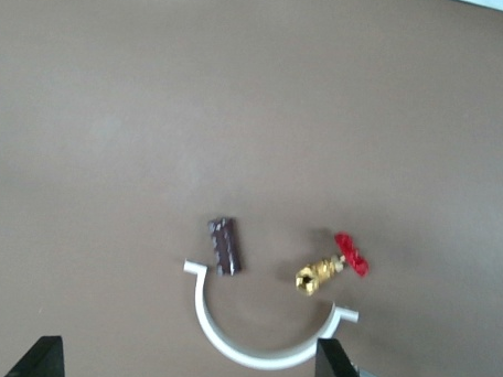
### Moving forward 0.7 m, would the gripper's fingertips stop short of the dark maroon capacitor? Yes or no?
no

### Should the gripper move to the right or to the left in order to pull away from the dark maroon capacitor?
left

### Is it more than 0.2 m in a straight line from the gripper's fingertips to the white curved clamp? Yes or no?
yes

### What vertical direction in the picture is the dark maroon capacitor from the white curved clamp, up or down?
up

